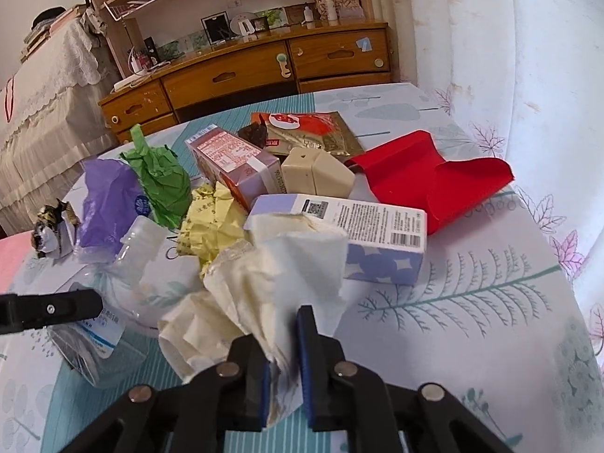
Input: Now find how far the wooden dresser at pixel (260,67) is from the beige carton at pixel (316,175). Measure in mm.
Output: 878 mm
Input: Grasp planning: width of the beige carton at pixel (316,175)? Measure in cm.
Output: 3.0 cm
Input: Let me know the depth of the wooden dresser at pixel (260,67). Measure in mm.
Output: 856 mm
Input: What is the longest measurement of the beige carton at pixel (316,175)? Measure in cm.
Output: 4.9 cm
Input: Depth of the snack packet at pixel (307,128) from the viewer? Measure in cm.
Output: 27.4 cm
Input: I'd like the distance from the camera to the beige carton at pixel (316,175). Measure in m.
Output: 0.178 m
